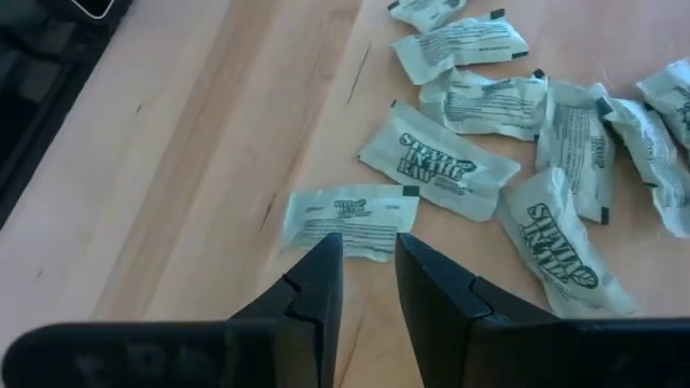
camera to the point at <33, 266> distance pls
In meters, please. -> Around 0.163 metres.
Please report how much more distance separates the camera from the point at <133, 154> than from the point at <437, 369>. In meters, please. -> Depth difference is 0.098 metres.
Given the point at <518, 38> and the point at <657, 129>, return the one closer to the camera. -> It's the point at <657, 129>.
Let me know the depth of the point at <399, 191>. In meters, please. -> About 0.138 metres.
